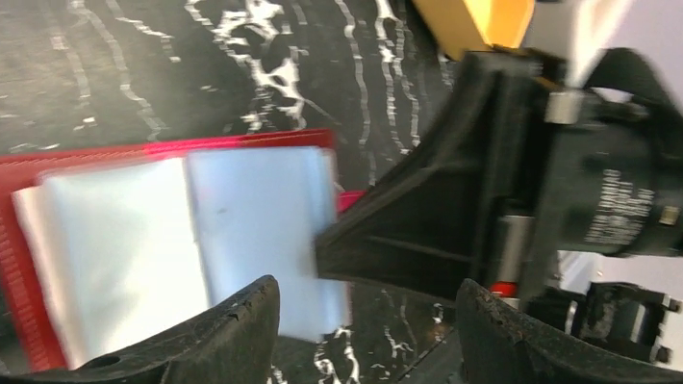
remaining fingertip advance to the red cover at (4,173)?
3.4 centimeters
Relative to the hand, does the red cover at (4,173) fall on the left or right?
left
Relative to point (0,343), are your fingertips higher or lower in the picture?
higher
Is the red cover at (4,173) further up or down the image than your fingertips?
up
